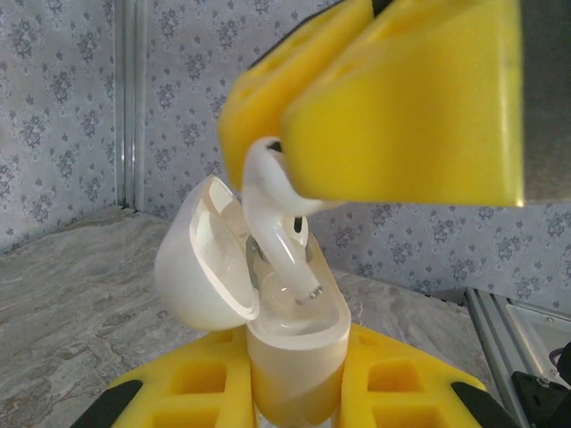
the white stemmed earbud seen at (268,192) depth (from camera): 0.062 meters
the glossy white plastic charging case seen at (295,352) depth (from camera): 0.062 meters
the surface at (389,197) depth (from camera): 0.057 meters
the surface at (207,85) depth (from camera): 0.664 meters
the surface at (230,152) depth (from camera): 0.068 meters
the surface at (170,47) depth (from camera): 0.656 meters
